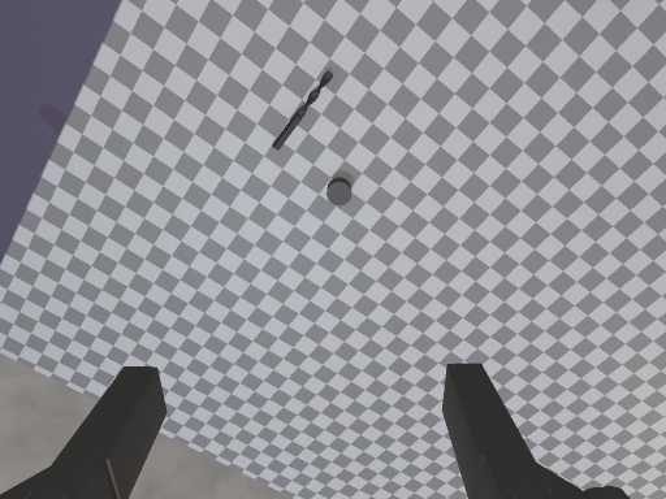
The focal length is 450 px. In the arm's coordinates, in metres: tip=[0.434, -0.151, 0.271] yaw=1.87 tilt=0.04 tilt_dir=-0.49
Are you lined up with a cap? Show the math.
Cap: at (338, 191)
Going straight down, the gripper lands at: (331, 153)
Error right in the image ~ 0.006 m
Error up in the image ~ -0.030 m
Image right, in the arm's axes = (cos(yaw), sin(yaw)) = (cos(1.87), sin(1.87)) = (-0.295, 0.956)
Image up, in the arm's axes = (-sin(yaw), cos(yaw)) = (-0.956, -0.295)
Move = error right * image right + error up * image up = 0.006 * (-0.295, 0.956) + (-0.030) * (-0.956, -0.295) = (0.027, 0.015) m
Target = tip + move = (0.434, -0.151) + (0.027, 0.015) = (0.461, -0.136) m
Distance to move = sqrt(0.027**2 + 0.015**2) = 0.031 m
Lined up (within 0.02 m)? 0.031 >= 0.02, so no
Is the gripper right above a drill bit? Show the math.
Drill bit: at (301, 112)
Going straight down, the gripper lands at: (331, 153)
Error right in the image ~ -0.025 m
Error up in the image ~ 0.035 m
Image right, in the arm's axes = (cos(yaw), sin(yaw)) = (cos(1.87), sin(1.87)) = (-0.295, 0.956)
Image up, in the arm's axes = (-sin(yaw), cos(yaw)) = (-0.956, -0.295)
Move = error right * image right + error up * image up = -0.025 * (-0.295, 0.956) + 0.035 * (-0.956, -0.295) = (-0.026, -0.034) m
Target = tip + move = (0.434, -0.151) + (-0.026, -0.034) = (0.408, -0.185) m
Distance to move = sqrt((-0.026)**2 + (-0.034)**2) = 0.043 m
Lined up (within 0.02 m)? 0.043 >= 0.02, so no
